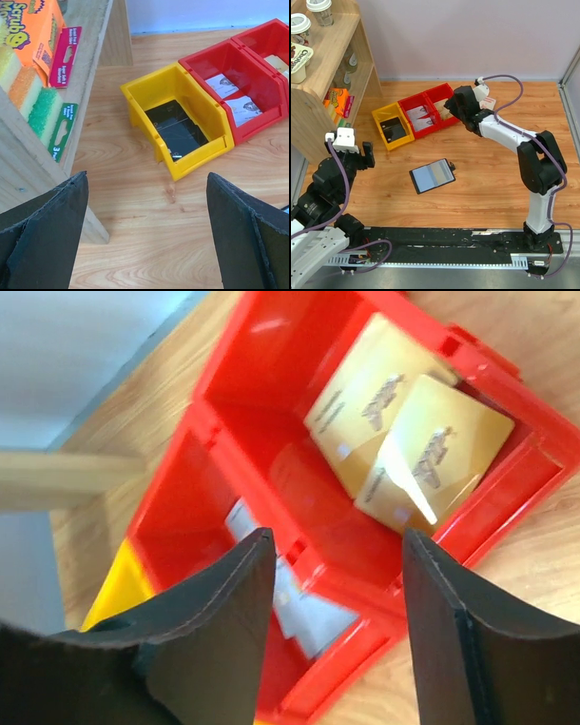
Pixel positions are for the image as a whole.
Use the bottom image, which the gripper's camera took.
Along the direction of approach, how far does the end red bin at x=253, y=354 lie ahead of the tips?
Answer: 0.150 meters
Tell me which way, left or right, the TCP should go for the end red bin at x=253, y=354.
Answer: left
